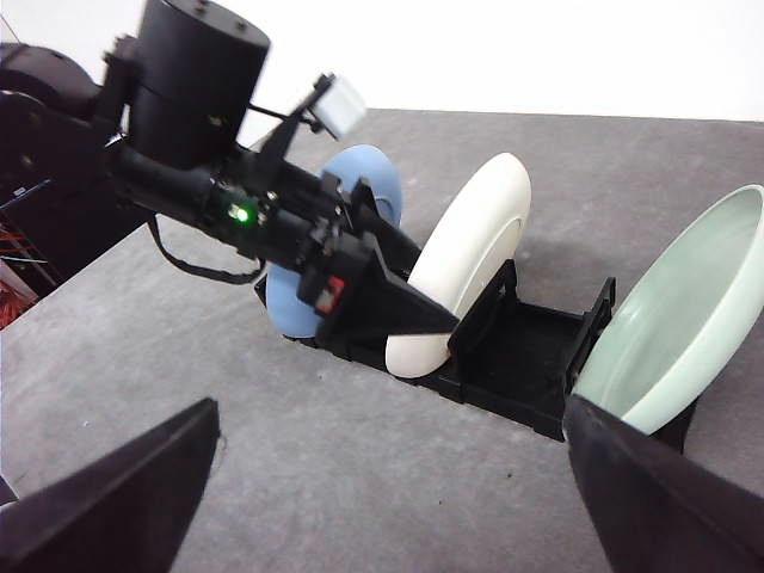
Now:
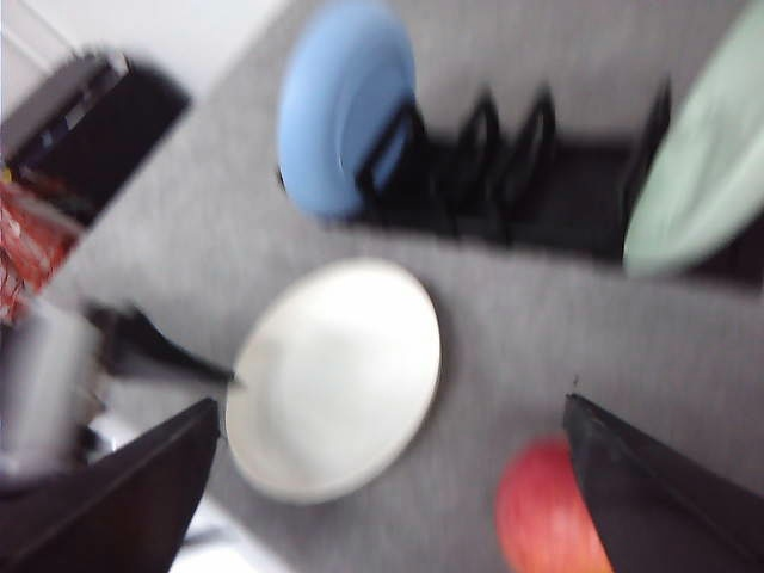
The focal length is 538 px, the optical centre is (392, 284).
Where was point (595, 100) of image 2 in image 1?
[552, 287]
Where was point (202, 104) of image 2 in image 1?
hidden
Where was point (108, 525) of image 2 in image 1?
on the gripper
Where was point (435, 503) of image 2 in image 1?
out of view
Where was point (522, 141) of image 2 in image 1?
[487, 313]
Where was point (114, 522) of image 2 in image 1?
on the gripper
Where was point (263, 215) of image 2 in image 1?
[230, 317]
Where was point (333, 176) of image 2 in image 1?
hidden
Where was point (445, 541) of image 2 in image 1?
out of view
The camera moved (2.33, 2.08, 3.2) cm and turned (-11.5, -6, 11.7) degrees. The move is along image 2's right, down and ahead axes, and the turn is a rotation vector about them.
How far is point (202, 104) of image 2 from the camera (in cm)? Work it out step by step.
Same point in image 1: hidden, so can't triangulate
Depth ≈ 89.7 cm
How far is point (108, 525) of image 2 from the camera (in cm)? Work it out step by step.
Same point in image 1: it moves with the camera, so can't triangulate
Depth ≈ 8.2 cm
